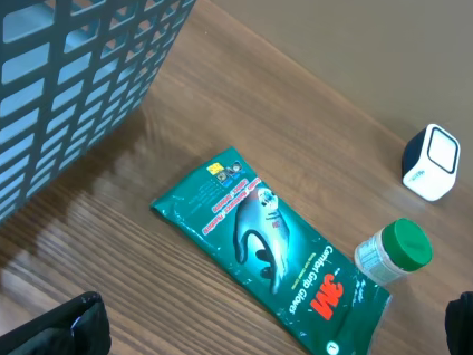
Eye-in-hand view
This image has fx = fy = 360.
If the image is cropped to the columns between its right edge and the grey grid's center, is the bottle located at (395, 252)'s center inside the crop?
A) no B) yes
B)

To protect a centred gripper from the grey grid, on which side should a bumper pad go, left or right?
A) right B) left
B)

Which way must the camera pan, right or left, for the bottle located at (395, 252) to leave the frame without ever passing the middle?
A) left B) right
A)

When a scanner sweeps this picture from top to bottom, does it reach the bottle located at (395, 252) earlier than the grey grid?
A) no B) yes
A)

